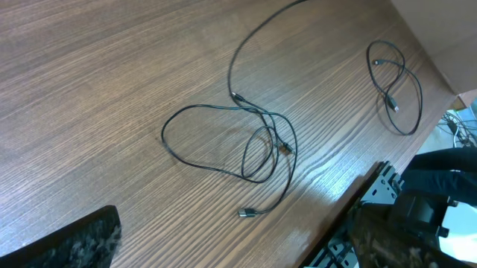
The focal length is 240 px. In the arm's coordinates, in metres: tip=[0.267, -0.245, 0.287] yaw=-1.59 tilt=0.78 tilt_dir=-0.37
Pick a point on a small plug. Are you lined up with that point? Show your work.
Small plug: pixel (246, 212)
Going straight down, the gripper lands at: (174, 203)
Error right in the image: about 0.118 m
Error up in the image: about -0.015 m
Image right, in the arm's axes = (cos(yaw), sin(yaw)) = (cos(-1.59), sin(-1.59)) = (-0.019, -1.000)
Image up, in the arm's axes = (-sin(yaw), cos(yaw)) = (1.000, -0.019)
Move = error right * image right + error up * image up = 0.118 * (-0.019, -1.000) + (-0.015) * (1.000, -0.019) = (-0.017, -0.118) m
Goal = tip + move = (0.267, -0.245) + (-0.017, -0.118) = (0.250, -0.363) m
Length of the move = sqrt((-0.017)^2 + (-0.118)^2) = 0.119 m
Lined up (within 0.02 m)? 0.119 >= 0.02, so no
